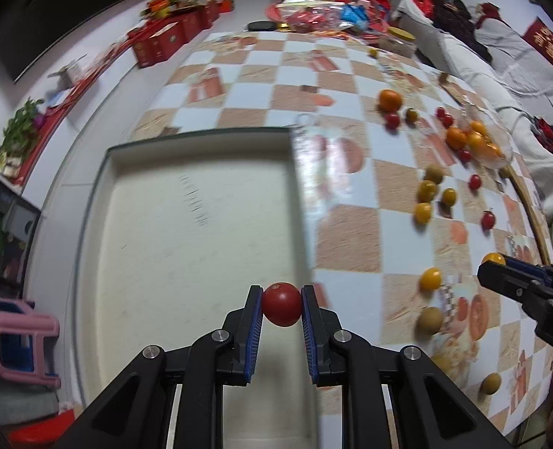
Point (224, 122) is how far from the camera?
26.4cm
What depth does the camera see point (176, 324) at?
16.6cm
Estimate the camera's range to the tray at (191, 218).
20.3cm
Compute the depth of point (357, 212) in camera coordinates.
21.4cm
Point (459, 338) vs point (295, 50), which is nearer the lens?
point (459, 338)
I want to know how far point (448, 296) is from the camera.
17.8cm
